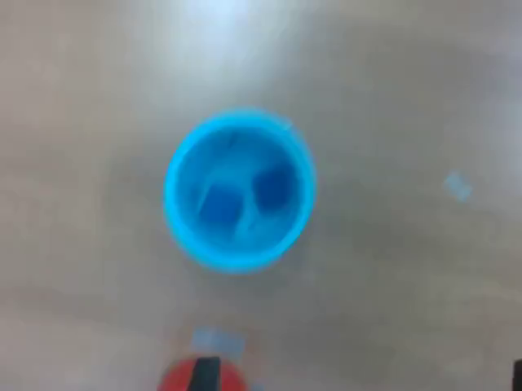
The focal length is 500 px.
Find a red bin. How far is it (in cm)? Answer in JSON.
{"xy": [175, 379], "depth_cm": 39.1}
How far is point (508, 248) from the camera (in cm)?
41.0
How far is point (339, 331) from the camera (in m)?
0.42
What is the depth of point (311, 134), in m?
0.40
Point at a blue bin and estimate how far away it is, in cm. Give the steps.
Pixel: (178, 221)
Edges: (164, 191), (315, 191)
Size in pixels = 315 - 164 = 151 px
Real size: about 10.2 cm
Depth = focal length * real size / size in pixels = 500 * 10.2 / 151 = 33.8 cm
